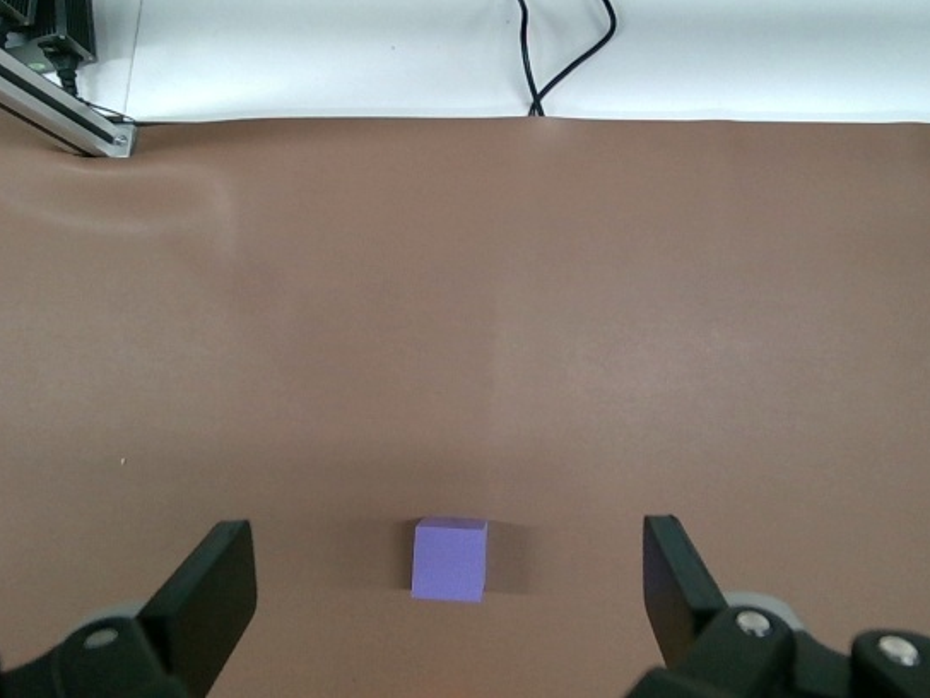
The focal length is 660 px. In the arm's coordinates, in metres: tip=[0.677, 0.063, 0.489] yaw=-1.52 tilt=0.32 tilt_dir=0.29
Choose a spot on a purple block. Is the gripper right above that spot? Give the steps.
Purple block: at (448, 560)
Where the gripper would land: (518, 447)
Error right in the picture ≈ -0.061 m
Error up in the picture ≈ -0.093 m
Picture right, in the arm's axes = (cos(yaw), sin(yaw)) = (cos(-1.52), sin(-1.52)) = (0.051, -0.999)
Picture up, in the arm's axes = (-sin(yaw), cos(yaw)) = (0.999, 0.051)
Move = error right × picture right + error up × picture up = -0.061 × (0.051, -0.999) + (-0.093) × (0.999, 0.051) = (-0.096, 0.056) m
New position = tip + move = (0.677, 0.063) + (-0.096, 0.056) = (0.581, 0.119) m
Length of the move = √((-0.096)² + 0.056²) = 0.111 m
Lined up (within 0.02 m)? 0.111 ≥ 0.02, so no
